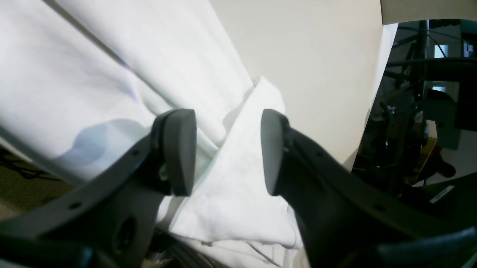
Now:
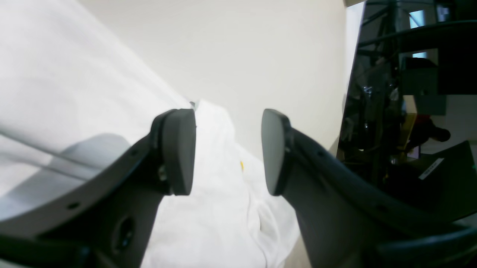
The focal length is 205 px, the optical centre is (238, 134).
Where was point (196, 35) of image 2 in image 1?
[250, 15]
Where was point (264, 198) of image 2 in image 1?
hidden
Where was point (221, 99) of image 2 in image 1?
[263, 81]
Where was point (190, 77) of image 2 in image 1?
[241, 54]
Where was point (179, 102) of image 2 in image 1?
[229, 75]
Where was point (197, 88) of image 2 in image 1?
[245, 66]
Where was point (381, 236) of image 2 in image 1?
on the gripper
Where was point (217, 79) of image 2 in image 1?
[262, 61]
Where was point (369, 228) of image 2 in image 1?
on the gripper
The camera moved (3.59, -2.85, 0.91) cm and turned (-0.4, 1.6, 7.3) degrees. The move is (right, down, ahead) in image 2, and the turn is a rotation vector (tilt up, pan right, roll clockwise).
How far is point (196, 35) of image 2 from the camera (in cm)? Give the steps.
Match in image 1: (250, 15)
Lens distortion: small
With the camera's turn undone = (250, 15) rotated by (0.4, -1.6, -7.3) degrees = (229, 13)
Parallax in x = 229 − 196 = 33 px
Pixels from centre = 229 − 238 = -9 px
Depth = (focal length × move right − pixels from centre × move ahead) / parallax = (205 × 3.59 − (-9) × 0.91) / 33 = (735.95 − (-8.19)) / 33 = 744.14 / 33 = 22.5 cm
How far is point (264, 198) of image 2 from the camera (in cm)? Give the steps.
Match in image 1: hidden, so can't triangulate
Depth by eye ≈ 30.0 cm
